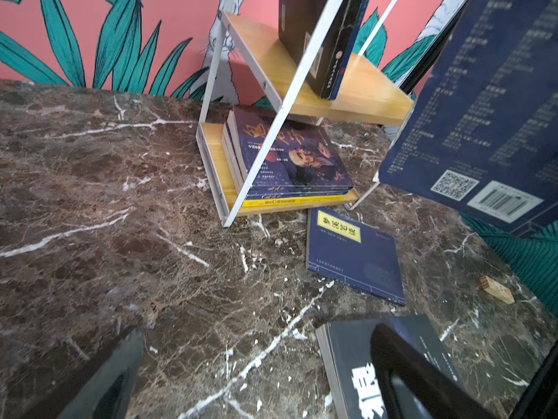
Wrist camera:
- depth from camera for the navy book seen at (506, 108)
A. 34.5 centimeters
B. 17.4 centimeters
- B. 17.4 centimeters
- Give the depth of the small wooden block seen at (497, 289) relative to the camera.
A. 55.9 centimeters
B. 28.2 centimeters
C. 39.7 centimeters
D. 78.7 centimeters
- A. 55.9 centimeters
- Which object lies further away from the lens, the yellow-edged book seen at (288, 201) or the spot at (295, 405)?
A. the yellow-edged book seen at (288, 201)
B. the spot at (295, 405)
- A. the yellow-edged book seen at (288, 201)
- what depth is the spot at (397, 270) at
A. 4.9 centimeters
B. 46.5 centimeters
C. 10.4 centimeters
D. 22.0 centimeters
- B. 46.5 centimeters
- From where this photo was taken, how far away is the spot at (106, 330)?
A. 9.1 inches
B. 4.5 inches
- A. 9.1 inches
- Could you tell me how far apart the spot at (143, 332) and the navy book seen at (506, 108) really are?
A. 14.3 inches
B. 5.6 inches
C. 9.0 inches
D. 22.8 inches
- A. 14.3 inches
